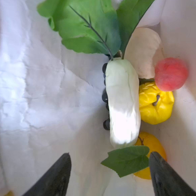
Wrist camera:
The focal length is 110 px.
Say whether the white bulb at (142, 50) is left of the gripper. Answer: no
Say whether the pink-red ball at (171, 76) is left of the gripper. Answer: no
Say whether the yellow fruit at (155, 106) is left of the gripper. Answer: no
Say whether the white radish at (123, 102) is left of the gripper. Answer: no
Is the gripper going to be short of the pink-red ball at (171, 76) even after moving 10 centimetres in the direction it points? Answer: no
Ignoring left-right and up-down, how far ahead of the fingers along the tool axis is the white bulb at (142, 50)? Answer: 10.4 centimetres
